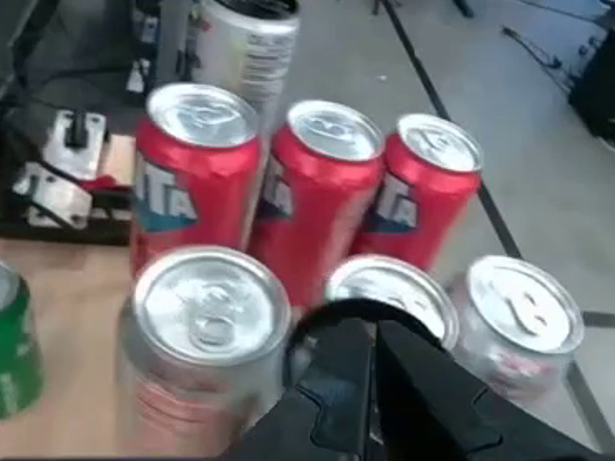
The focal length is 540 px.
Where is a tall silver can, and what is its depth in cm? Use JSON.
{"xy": [239, 37], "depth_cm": 29.3}
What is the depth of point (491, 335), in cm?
22.2
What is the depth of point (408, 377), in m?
0.079
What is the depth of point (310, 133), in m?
0.287
